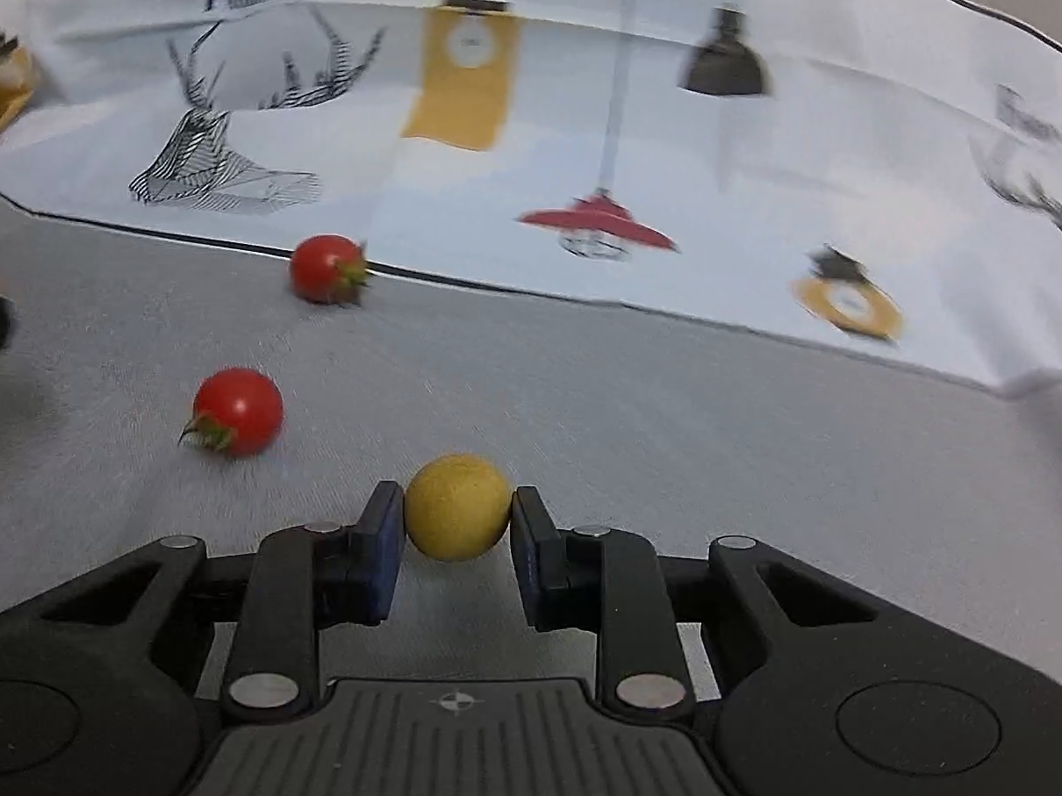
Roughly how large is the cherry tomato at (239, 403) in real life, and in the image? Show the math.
Physical size: about 3.0 cm
Edges: (223, 451), (252, 369)
Apparent size = sqrt((252 - 223)^2 + (451 - 369)^2) = 87 px
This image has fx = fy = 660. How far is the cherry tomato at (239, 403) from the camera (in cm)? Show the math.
Depth = focal length * physical size / apparent size = 660 * 3.0 / 87 = 22.8 cm
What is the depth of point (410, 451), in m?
0.22
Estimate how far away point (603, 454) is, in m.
0.22
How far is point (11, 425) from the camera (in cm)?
21.3
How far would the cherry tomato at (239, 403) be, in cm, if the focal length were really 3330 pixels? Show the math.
Depth = focal length * physical size / apparent size = 3330 * 3.0 / 87 = 114.8 cm
